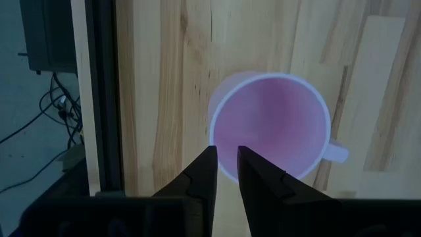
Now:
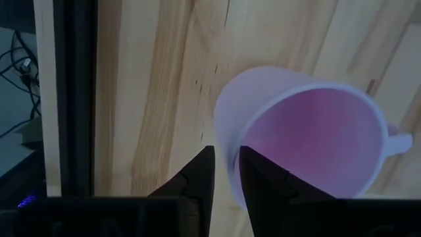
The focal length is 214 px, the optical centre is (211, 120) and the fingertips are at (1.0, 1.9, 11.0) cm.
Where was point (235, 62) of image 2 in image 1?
[224, 68]
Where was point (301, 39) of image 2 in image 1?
[275, 42]
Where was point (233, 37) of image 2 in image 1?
[219, 48]
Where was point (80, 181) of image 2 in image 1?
[113, 177]
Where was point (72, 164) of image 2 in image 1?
[107, 163]
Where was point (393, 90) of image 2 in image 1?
[366, 75]
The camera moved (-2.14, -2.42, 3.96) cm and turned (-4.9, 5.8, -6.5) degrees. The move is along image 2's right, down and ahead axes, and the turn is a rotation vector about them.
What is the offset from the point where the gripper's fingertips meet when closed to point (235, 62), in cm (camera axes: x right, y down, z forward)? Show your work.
In image 1: (224, 68)
Lens distortion: small
With the camera's turn undone = (224, 68) rotated by (4.9, -5.8, 6.5) degrees = (209, 49)
Shift in x = 209 − 235 = -26 px
Pixels from centre = 209 − 211 = -2 px
Depth = (focal length × move right − pixels from centre × move ahead) ÷ shift = (214 × (-2.14) − (-2) × 3.96) ÷ (-26) = (-457.96 − (-7.92)) ÷ (-26) = -450.04 ÷ (-26) = 17.3 cm
Right of the camera = (x − centre x) × depth ÷ focal length = (235 − 211) × 17.3 ÷ 214 = 1.9 cm
Down from the camera = (y − centre y) × depth ÷ focal length = (62 − 120) × 17.3 ÷ 214 = -4.7 cm
From the fingertips = (right, down, depth) − fingertips = (1.9, -4.7, 17.3) − (1.0, 1.9, 11.0) = (0.9, -6.6, 6.3) cm
Between the fingers? no
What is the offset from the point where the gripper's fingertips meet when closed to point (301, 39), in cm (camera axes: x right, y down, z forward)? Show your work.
In image 1: (275, 42)
Lens distortion: small
With the camera's turn undone = (275, 42) rotated by (4.9, -5.8, 6.5) degrees = (263, 30)
Shift in x = 263 − 301 = -38 px
Pixels from centre = 263 − 211 = 52 px
Depth = (focal length × move right − pixels from centre × move ahead) ÷ shift = (214 × (-2.14) − 52 × 3.96) ÷ (-38) = (-457.96 − 205.92) ÷ (-38) = -663.88 ÷ (-38) = 17.5 cm
Right of the camera = (x − centre x) × depth ÷ focal length = (301 − 211) × 17.5 ÷ 214 = 7.4 cm
Down from the camera = (y − centre y) × depth ÷ focal length = (39 − 120) × 17.5 ÷ 214 = -6.6 cm
From the fingertips = (right, down, depth) − fingertips = (7.4, -6.6, 17.5) − (1.0, 1.9, 11.0) = (6.4, -8.5, 6.5) cm
Between the fingers? no
